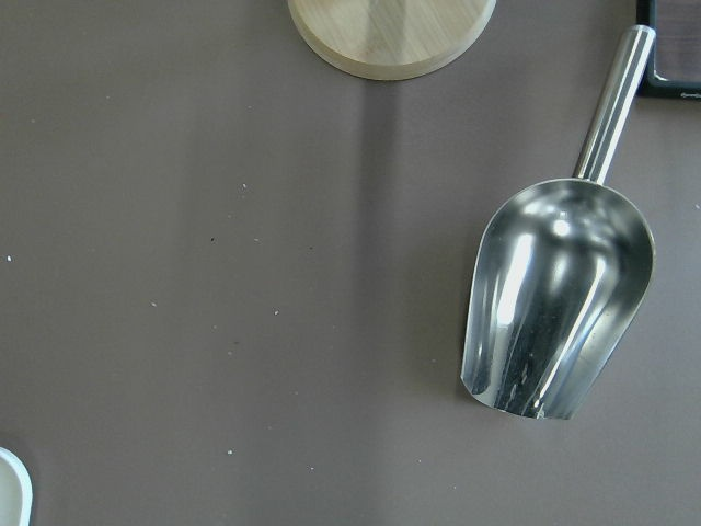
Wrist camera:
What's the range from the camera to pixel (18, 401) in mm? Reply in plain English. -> 350 mm from the camera.
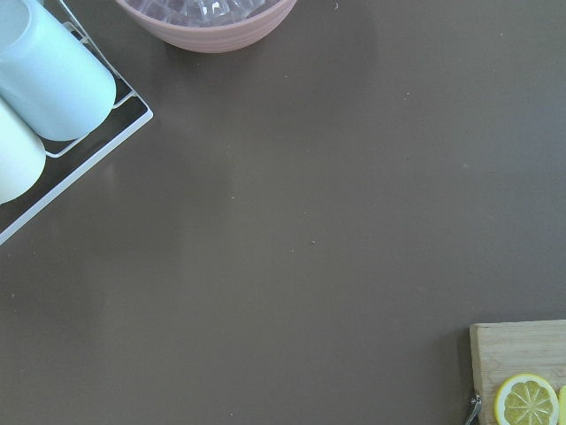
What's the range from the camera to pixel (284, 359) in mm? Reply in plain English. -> 385 mm from the camera.
